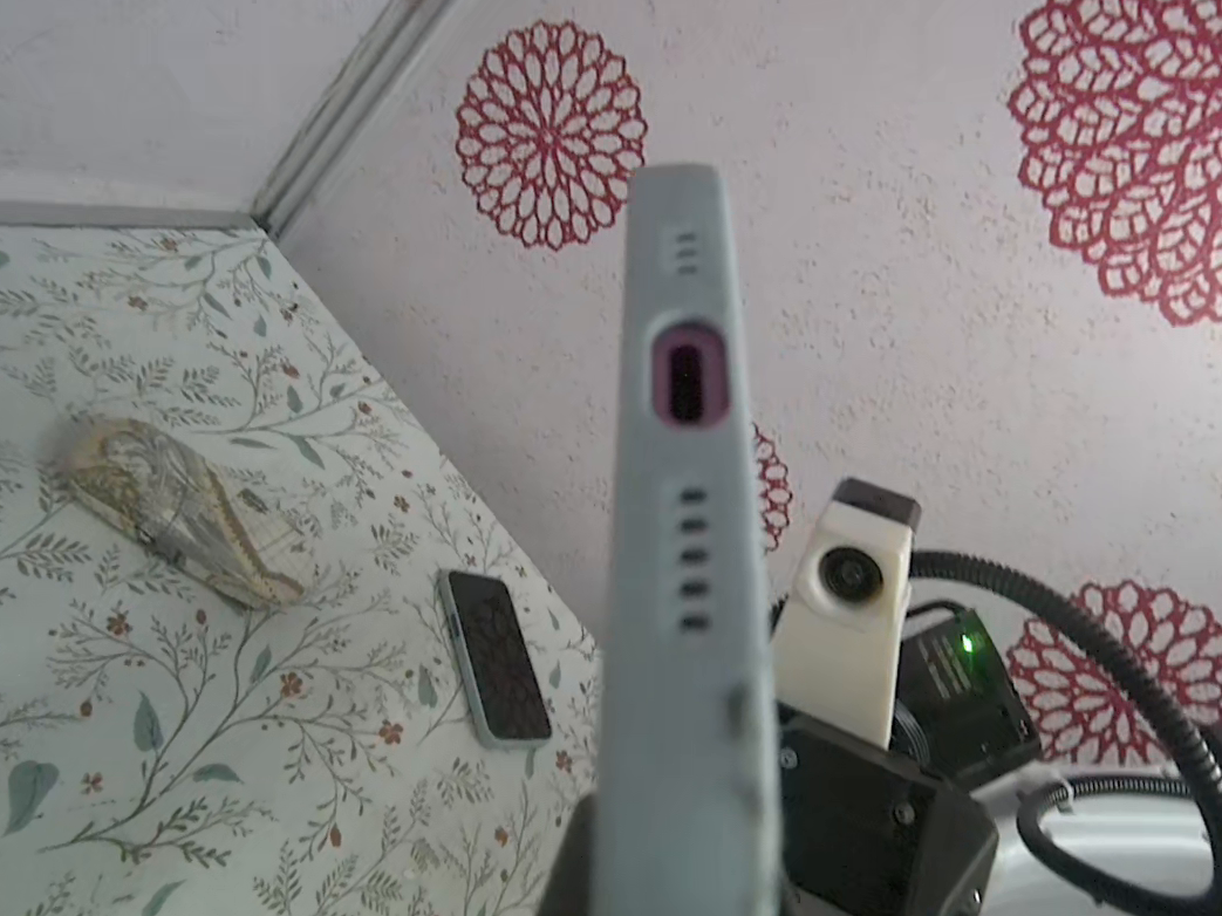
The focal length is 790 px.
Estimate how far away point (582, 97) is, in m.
0.774
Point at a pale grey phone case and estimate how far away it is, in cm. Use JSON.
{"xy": [687, 731], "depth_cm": 6.3}
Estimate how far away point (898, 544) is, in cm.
25.1
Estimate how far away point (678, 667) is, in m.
0.066
